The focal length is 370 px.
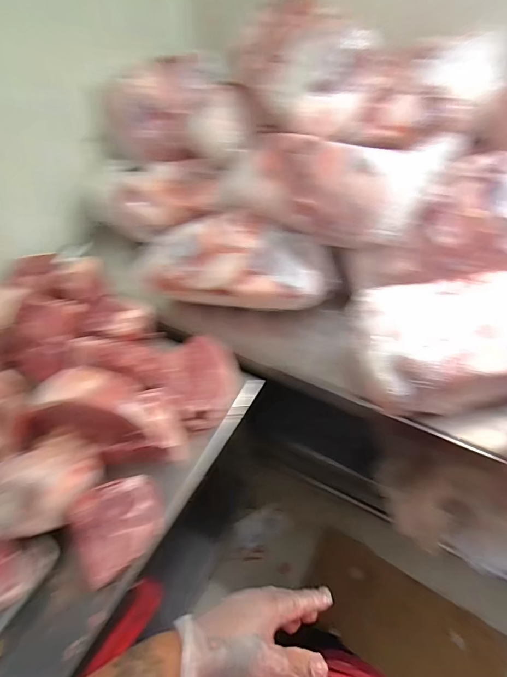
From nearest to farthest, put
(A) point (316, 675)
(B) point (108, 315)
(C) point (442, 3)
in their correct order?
(A) point (316, 675), (B) point (108, 315), (C) point (442, 3)

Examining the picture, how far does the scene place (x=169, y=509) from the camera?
0.580 m

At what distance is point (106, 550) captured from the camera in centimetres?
51.2

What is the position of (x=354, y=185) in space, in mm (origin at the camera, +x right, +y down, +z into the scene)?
(155, -236, 575)

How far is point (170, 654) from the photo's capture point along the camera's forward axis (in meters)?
0.296

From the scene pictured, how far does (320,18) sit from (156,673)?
942 millimetres

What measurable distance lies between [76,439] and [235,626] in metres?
0.364

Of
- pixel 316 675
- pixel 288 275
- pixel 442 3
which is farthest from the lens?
pixel 442 3

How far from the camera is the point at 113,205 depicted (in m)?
0.866

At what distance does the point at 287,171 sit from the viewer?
62.8 cm

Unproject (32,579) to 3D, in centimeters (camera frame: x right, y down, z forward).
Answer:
(-29.0, 31.6, 49.1)

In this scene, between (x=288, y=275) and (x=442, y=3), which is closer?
(x=288, y=275)

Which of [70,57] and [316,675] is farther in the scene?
[70,57]

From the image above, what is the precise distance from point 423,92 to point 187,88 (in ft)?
1.829

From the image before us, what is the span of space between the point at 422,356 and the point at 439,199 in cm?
27.0

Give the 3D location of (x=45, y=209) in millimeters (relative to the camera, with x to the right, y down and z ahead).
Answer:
(-519, -321, 934)

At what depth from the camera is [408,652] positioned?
1082mm

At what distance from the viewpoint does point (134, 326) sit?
0.737 m

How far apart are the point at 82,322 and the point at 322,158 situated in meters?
0.534

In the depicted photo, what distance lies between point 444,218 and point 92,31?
0.843 m

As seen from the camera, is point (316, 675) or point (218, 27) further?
point (218, 27)

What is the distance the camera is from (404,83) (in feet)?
2.257

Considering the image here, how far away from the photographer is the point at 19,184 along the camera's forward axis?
2.909 feet
